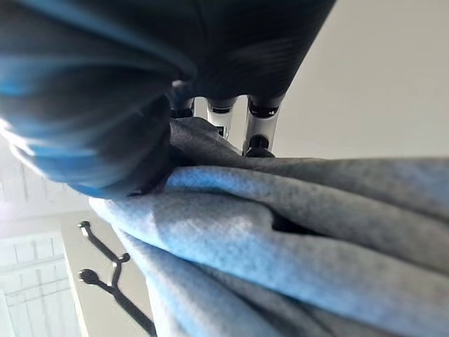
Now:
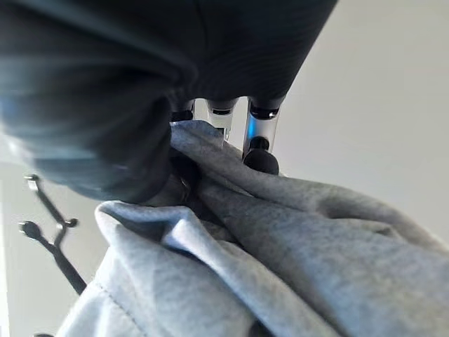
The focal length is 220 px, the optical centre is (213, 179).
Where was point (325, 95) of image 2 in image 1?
[357, 80]
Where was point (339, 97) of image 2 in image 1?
[373, 78]
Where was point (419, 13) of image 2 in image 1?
out of view
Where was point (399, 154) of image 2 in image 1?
out of view
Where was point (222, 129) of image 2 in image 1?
on the gripper
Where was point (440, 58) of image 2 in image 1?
out of view
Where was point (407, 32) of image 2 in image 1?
out of view
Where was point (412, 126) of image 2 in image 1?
out of view
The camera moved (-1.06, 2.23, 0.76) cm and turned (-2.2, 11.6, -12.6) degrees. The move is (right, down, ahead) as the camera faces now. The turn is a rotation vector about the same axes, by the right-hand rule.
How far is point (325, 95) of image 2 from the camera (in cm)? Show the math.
Match in image 1: (357, 80)
Lens distortion: small
Corrected for the turn = (357, 80) rotated by (2.2, -11.6, 12.6) degrees = (318, 107)
Parallax in y = 107 - 95 = 12 px
Pixels from centre = 107 - 179 = -72 px
Depth = (focal length * move down - pixels from centre * move ahead) / parallax = (220 * 2.23 - (-72) * 0.76) / 12 = (490.6 - (-54.72)) / 12 = 545.32 / 12 = 45.4 cm
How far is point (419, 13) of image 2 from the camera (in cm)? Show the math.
Match in image 1: out of view, so can't triangulate
Depth ~ 37.6 cm
